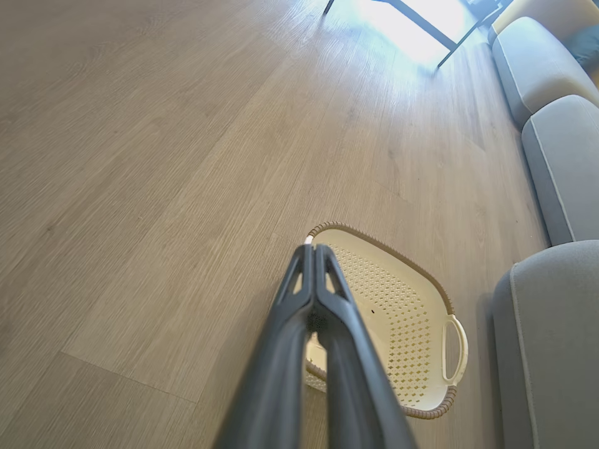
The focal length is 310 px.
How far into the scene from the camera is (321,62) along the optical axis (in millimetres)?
1017

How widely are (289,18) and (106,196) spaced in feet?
3.02

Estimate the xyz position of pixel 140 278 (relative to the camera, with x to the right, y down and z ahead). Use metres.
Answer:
(-0.245, 0.083, 0.490)

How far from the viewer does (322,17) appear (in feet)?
3.88

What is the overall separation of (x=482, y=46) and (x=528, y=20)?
32.1 cm

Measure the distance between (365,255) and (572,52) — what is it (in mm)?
2577

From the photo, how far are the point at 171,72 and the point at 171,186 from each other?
0.32 metres

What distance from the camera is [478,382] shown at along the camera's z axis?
0.66 meters

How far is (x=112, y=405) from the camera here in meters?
0.40

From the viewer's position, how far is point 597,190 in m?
0.98

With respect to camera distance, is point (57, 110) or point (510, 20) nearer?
point (57, 110)

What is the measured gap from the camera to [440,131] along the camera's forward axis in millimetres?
1162

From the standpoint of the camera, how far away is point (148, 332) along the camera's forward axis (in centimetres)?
45.9

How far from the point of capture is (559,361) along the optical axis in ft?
1.71

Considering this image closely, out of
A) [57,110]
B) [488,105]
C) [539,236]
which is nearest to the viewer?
[57,110]

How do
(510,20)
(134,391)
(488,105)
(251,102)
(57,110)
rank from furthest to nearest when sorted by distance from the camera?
(510,20) → (488,105) → (251,102) → (57,110) → (134,391)

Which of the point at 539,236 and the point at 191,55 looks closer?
the point at 191,55

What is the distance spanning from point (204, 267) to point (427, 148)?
2.870ft

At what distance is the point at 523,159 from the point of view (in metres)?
1.43

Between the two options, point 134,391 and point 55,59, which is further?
point 55,59

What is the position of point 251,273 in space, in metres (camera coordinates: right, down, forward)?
(-0.087, 0.088, 0.565)

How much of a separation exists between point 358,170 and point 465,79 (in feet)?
4.13

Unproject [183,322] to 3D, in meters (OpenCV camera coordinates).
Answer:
(-0.178, 0.150, 0.483)
